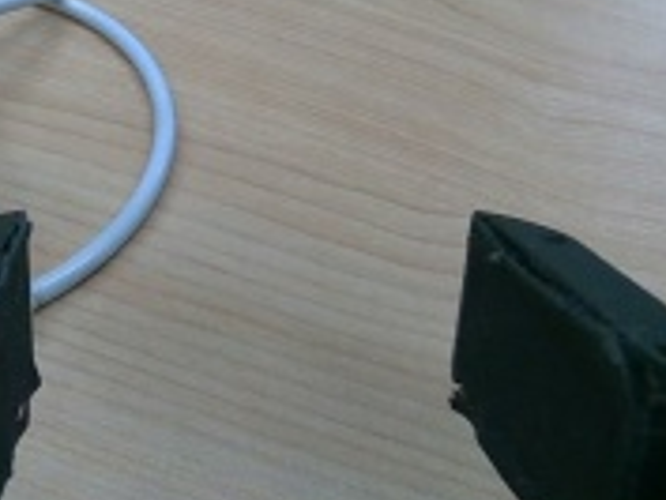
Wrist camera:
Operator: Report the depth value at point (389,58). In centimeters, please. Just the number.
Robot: 24.6
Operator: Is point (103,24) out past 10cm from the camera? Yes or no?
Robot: Yes
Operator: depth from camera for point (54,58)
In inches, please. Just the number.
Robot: 8.7
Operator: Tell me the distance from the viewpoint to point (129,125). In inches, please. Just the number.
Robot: 8.2
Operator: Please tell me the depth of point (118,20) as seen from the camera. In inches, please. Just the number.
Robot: 9.3
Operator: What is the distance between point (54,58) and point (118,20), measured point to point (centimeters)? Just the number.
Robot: 2.6
